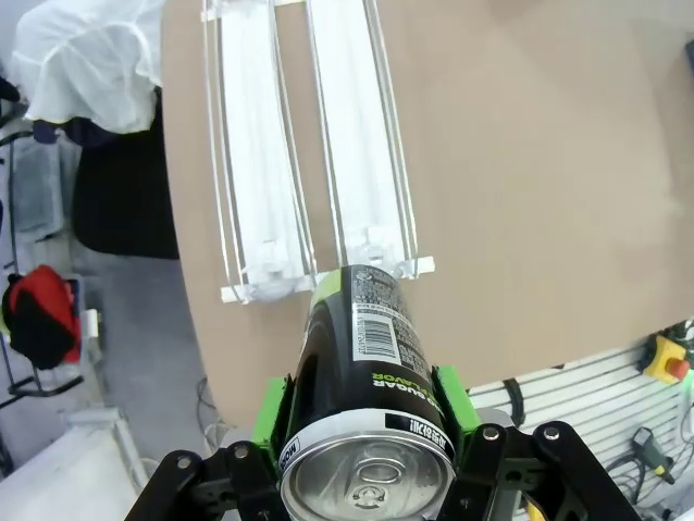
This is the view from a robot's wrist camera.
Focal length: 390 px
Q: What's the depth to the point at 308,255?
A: The camera is 44.4 centimeters from the point at 308,255.
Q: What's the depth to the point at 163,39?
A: The camera is 42.8 centimeters from the point at 163,39.
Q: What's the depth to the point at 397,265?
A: The camera is 44.0 centimeters from the point at 397,265.
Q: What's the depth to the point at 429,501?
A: The camera is 9.9 centimeters from the point at 429,501.
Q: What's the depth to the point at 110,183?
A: The camera is 92.2 centimeters from the point at 110,183.
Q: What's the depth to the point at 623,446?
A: The camera is 61.3 centimeters from the point at 623,446.
